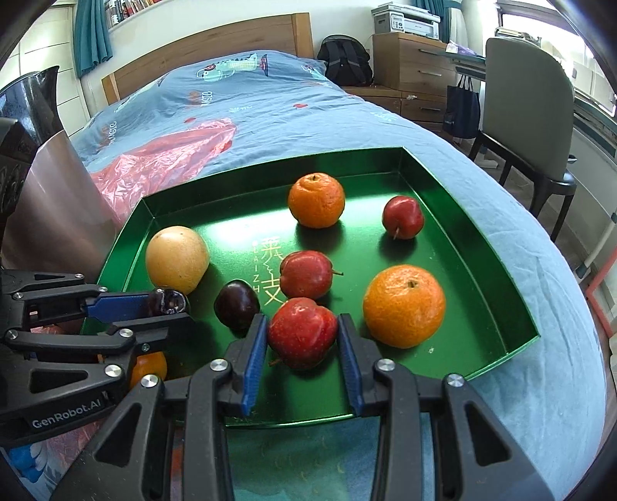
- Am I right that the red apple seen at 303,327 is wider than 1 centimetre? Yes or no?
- yes
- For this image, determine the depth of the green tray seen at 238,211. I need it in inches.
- Approximately 8.6 inches.
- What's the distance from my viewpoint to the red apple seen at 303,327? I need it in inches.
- It's roughly 4.0 inches from the lens.
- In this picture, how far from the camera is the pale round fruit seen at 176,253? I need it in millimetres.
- Looks like 140 millimetres.
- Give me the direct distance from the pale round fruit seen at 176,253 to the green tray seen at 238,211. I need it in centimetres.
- The distance is about 9.1 centimetres.
